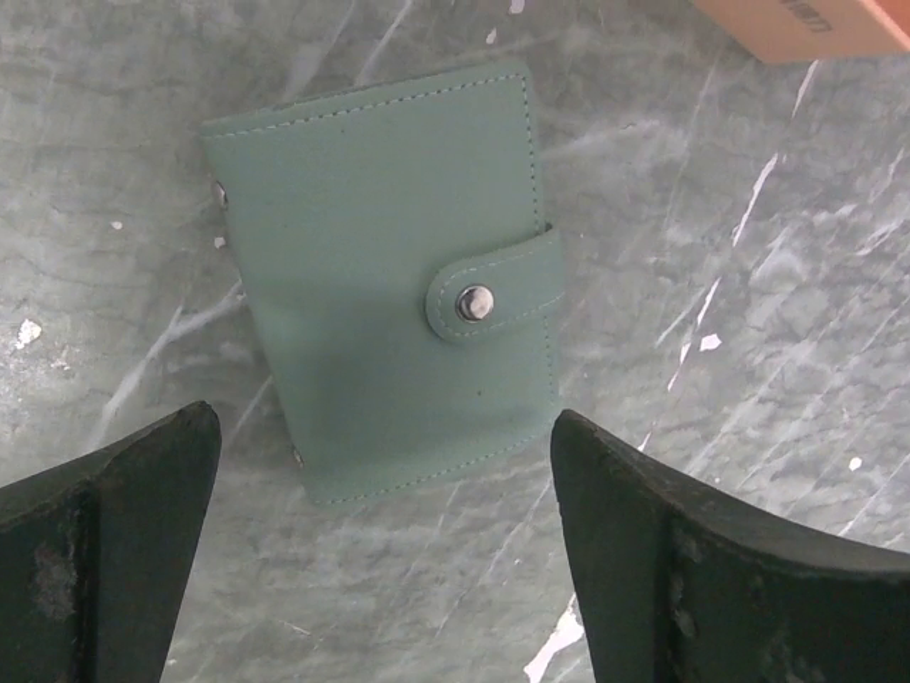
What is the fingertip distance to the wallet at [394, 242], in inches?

Estimated at 1.7in.

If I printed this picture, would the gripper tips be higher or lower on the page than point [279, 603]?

In the picture, the gripper tips appear higher than point [279, 603].

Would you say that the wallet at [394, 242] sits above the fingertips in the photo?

Yes.

